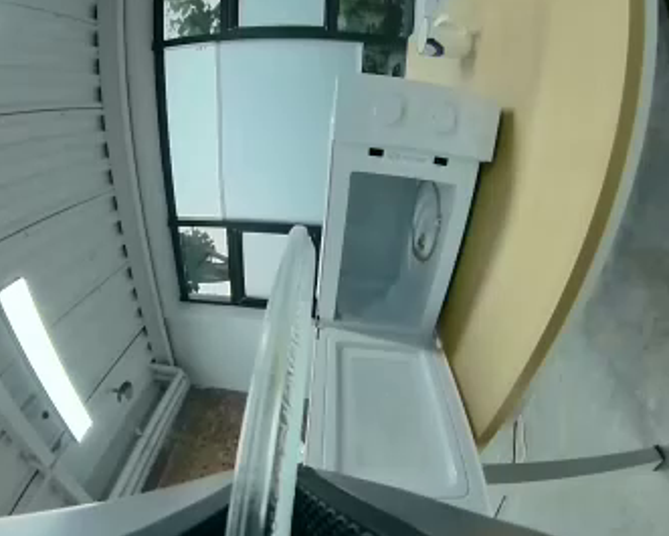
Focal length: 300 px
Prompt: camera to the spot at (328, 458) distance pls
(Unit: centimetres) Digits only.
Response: 33.3

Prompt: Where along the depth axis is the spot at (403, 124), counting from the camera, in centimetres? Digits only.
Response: 41.9

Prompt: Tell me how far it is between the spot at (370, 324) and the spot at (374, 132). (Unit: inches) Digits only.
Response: 13.1

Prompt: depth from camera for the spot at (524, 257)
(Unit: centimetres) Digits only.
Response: 36.0

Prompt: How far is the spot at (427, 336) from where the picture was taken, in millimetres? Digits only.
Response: 555

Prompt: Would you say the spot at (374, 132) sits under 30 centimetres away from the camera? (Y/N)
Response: N

